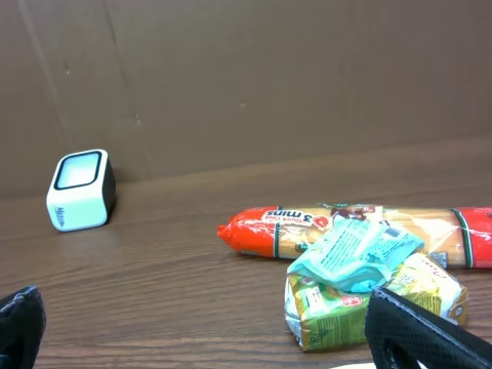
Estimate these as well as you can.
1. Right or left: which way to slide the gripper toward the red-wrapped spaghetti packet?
right
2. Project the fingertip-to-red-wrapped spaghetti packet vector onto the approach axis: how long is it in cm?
18.5 cm
